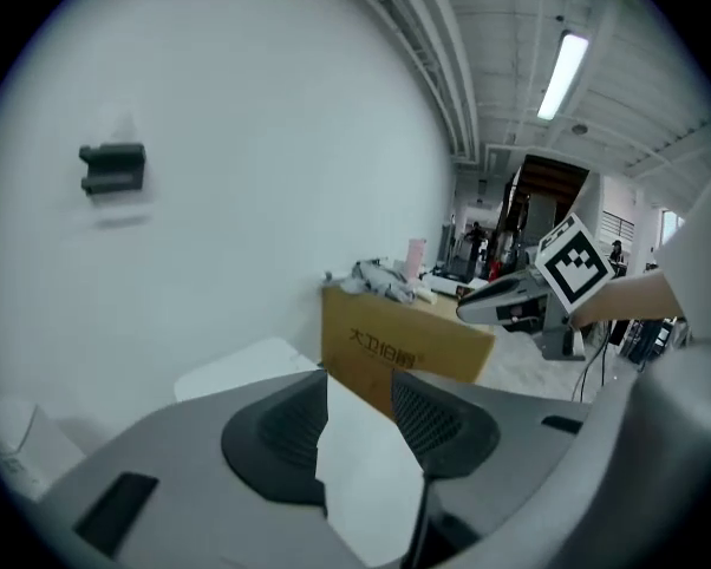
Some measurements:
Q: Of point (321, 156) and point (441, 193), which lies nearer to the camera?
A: point (321, 156)
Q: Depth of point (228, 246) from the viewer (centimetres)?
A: 52.3 cm
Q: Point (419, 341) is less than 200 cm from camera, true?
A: yes
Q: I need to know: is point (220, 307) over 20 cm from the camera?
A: yes
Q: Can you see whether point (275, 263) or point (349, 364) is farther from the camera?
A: point (349, 364)
